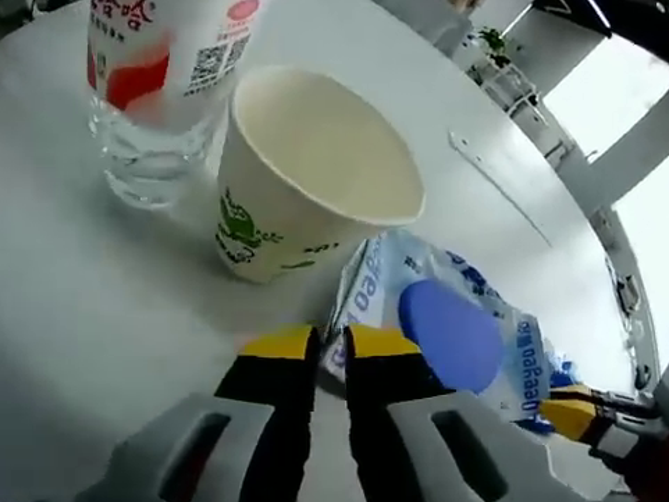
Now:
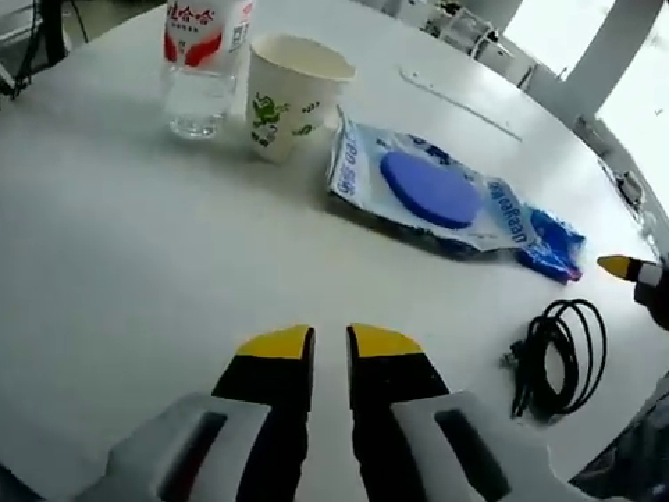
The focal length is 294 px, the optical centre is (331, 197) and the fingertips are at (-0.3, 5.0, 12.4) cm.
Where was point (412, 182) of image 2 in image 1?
[432, 331]
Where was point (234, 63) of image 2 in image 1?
[205, 106]
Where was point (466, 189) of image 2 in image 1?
[494, 338]
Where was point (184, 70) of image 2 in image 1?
[109, 109]
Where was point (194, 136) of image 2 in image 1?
[139, 202]
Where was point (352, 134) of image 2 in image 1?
[376, 256]
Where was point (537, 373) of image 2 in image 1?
out of view
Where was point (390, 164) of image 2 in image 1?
[412, 303]
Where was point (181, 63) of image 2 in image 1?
[102, 96]
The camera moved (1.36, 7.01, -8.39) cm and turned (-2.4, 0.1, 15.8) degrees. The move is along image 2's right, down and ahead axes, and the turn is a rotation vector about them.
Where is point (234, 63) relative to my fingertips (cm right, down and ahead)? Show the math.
In image 1: (205, 106)
Lens distortion: too large to triangulate
Depth by eye ≈ 17.3 cm
Right of the camera ≈ -6.4 cm
Down from the camera ≈ -8.9 cm
Offset = (right, down, depth) − fingertips = (-6.4, -8.9, 17.3) − (-0.3, 5.0, 12.4) = (-6.1, -13.9, 4.9) cm
Between the fingers? no
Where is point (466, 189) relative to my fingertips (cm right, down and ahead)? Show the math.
In image 1: (494, 338)
Lens distortion: too large to triangulate
Depth by eye ≈ 26.9 cm
Right of the camera ≈ 13.3 cm
Down from the camera ≈ -0.8 cm
Offset = (right, down, depth) − fingertips = (13.3, -0.8, 26.9) − (-0.3, 5.0, 12.4) = (13.6, -5.8, 14.5) cm
Between the fingers? no
